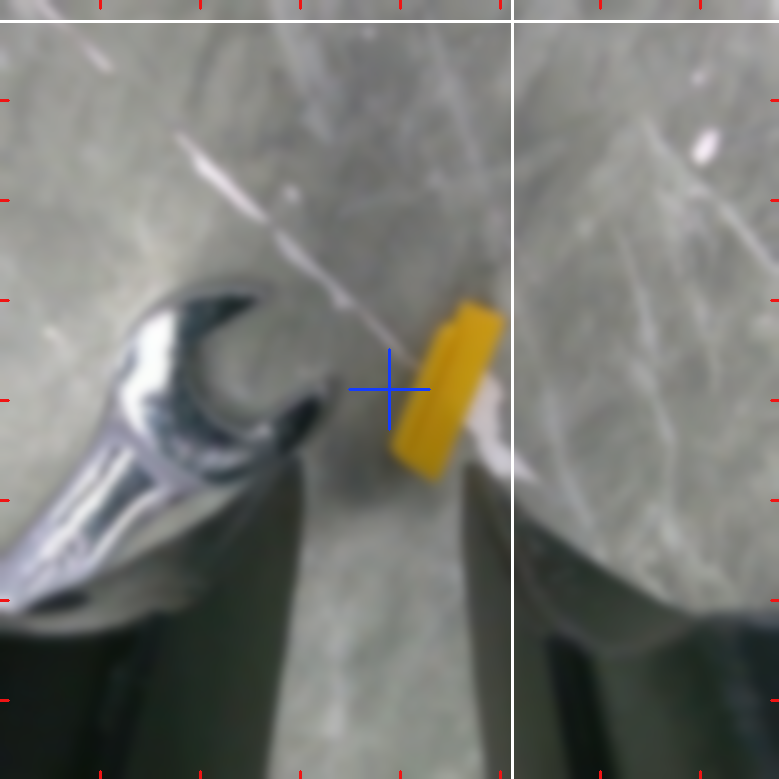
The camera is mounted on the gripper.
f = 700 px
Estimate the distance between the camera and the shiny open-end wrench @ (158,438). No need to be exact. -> The shiny open-end wrench @ (158,438) appears at a camera distance of 6 in.
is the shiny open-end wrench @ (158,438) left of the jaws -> Yep.
